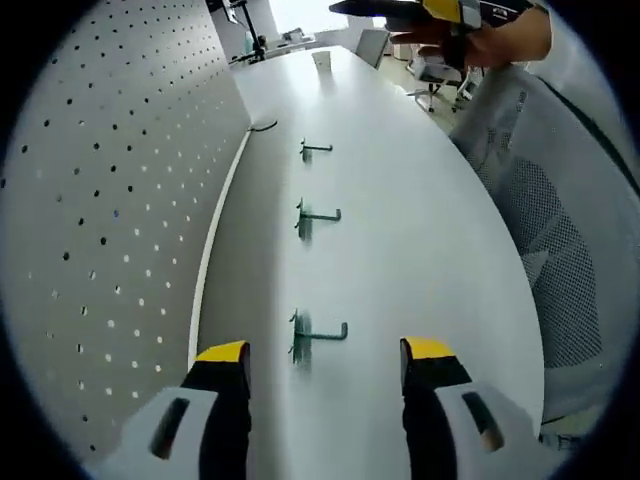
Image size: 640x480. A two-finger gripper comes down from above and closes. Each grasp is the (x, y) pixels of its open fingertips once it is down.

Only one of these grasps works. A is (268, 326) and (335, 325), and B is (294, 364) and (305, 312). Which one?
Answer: A

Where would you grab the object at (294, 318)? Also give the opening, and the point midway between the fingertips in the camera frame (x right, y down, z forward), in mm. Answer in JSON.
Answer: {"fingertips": [[281, 336], [319, 336]], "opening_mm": 33, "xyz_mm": [-19, 75, 162]}

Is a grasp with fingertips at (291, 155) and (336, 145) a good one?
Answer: Yes

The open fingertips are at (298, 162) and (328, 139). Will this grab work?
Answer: No

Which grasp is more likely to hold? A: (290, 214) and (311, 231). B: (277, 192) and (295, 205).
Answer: A

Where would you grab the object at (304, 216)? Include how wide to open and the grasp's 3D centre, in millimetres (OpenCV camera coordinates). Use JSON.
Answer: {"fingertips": [[294, 204], [312, 240]], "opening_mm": 54, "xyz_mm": [-21, -24, 218]}

